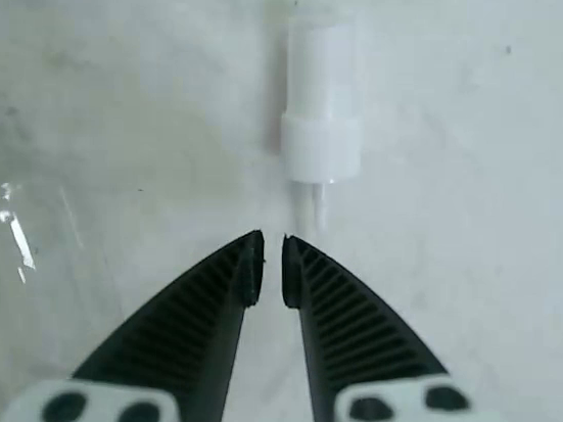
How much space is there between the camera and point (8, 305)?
166 millimetres

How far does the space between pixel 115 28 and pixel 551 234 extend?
152mm

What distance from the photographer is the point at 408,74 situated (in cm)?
13.6

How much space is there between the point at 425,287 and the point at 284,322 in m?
0.051

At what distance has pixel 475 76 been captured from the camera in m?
0.135

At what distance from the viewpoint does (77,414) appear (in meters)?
0.072

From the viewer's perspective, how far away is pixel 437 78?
13.6 cm

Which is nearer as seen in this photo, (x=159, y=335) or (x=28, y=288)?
(x=159, y=335)

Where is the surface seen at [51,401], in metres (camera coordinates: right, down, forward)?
(-0.036, 0.030, 0.075)

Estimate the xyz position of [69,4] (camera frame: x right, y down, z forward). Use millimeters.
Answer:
(-60, -58, 131)

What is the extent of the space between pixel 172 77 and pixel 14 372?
0.413ft

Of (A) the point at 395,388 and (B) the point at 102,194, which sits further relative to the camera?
(B) the point at 102,194

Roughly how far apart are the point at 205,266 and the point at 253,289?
0.016 m

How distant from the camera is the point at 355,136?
0.132m

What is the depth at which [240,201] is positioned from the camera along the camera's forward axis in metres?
0.151

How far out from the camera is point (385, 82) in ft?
0.447

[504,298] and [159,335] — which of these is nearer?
[159,335]

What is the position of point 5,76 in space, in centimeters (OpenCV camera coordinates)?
(-8.2, -4.0, 13.9)

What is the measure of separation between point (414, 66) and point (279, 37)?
0.041m

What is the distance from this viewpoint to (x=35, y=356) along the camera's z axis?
17.3cm

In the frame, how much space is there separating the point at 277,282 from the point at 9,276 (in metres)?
0.092
